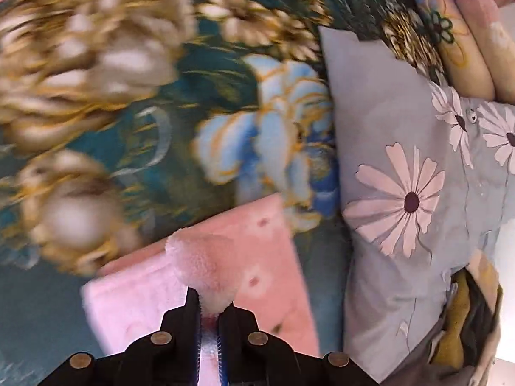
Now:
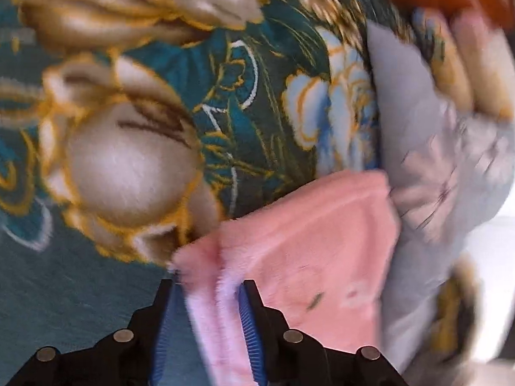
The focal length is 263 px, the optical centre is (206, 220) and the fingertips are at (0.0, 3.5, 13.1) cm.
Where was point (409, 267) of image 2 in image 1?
[368, 281]
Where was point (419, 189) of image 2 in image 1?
[372, 203]
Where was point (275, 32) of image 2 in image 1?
[190, 84]
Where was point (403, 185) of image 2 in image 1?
[358, 198]
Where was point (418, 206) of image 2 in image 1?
[372, 220]
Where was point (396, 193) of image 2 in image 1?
[348, 207]
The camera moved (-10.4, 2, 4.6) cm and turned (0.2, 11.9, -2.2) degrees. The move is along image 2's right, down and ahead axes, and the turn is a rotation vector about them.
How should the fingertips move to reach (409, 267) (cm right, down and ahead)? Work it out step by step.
Match in image 1: (368, 281)
Lens distortion: too large to triangulate
Depth ≈ 21.9 cm
Right of the camera ≈ 22.3 cm
Down from the camera ≈ 5.2 cm
From the fingertips = (right, down, depth) − fingertips = (22.3, 5.2, 21.9) − (0.0, 3.5, 13.1) = (22.3, 1.7, 8.8) cm
Would the fingertips close on that exact spot? no
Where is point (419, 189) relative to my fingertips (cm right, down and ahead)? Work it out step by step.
Match in image 1: (372, 203)
Lens distortion: too large to triangulate
Depth ≈ 20.4 cm
Right of the camera ≈ 22.2 cm
Down from the camera ≈ -3.2 cm
From the fingertips = (right, down, depth) − fingertips = (22.2, -3.2, 20.4) − (0.0, 3.5, 13.1) = (22.2, -6.7, 7.3) cm
Would the fingertips close on that exact spot? no
